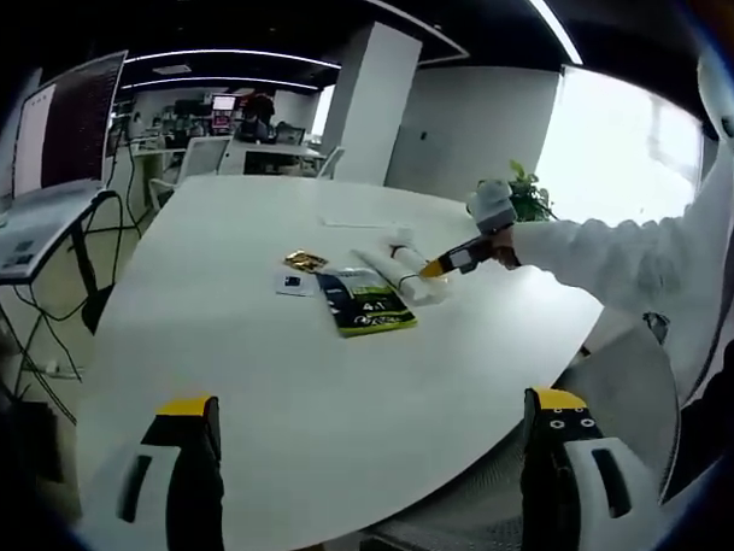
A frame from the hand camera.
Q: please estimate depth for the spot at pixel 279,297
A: Looks like 0.350 metres.
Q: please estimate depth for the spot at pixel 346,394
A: Looks like 0.240 metres.
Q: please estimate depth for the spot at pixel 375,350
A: Looks like 0.306 metres.
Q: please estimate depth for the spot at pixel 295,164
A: Looks like 3.251 metres.
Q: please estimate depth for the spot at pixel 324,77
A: Looks like 4.957 metres.
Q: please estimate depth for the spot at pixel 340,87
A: Looks like 2.681 metres.
